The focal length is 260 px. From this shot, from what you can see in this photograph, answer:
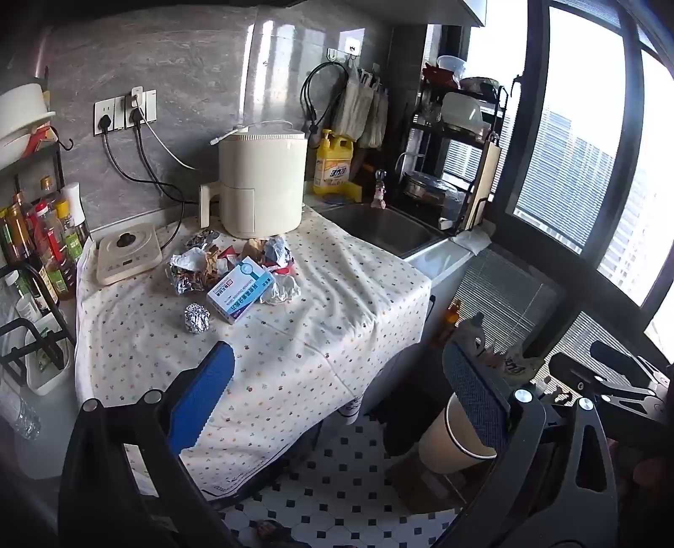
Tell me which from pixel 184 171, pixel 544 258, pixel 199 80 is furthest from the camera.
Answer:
pixel 544 258

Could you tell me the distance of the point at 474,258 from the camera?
99.7 centimetres

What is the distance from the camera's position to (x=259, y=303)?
44.1 cm

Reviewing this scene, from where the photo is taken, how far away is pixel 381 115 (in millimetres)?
856

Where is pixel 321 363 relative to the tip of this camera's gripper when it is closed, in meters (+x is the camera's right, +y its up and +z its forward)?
(-0.023, -0.108, 0.246)

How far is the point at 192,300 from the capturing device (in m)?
0.42

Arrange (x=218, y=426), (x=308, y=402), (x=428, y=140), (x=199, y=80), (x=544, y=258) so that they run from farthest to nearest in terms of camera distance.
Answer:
(x=428, y=140) > (x=544, y=258) > (x=199, y=80) > (x=308, y=402) > (x=218, y=426)

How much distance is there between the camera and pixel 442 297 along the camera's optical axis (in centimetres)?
80.6

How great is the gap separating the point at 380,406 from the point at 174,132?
1449 mm

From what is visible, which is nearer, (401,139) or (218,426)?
(218,426)

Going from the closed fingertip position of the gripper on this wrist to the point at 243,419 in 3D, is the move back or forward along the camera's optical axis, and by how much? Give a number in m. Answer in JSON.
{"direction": "forward", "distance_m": 0.174}

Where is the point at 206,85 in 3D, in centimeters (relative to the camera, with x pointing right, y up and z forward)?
(-35.2, 49.6, 50.0)

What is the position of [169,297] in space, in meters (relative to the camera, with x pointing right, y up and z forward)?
(-0.313, -0.052, 0.412)

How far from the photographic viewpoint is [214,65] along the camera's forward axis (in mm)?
477

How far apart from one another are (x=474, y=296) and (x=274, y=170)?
3.160 ft

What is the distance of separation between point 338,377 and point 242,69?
818 mm

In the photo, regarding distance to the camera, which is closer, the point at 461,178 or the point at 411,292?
the point at 411,292

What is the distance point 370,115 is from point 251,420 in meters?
0.99

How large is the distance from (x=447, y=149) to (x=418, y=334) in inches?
31.93

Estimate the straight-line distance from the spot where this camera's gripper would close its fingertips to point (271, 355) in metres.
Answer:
0.26

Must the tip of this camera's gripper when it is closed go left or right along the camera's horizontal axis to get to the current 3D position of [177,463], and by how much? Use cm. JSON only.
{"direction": "left", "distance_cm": 4.0}

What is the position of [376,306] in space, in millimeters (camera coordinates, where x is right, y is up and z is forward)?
(73, -67, 472)

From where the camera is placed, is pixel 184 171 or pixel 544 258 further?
pixel 544 258

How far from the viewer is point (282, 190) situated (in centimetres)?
57.4

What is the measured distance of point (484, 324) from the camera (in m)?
1.03

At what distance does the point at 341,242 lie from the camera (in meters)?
0.62

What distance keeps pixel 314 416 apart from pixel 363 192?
79.0 cm
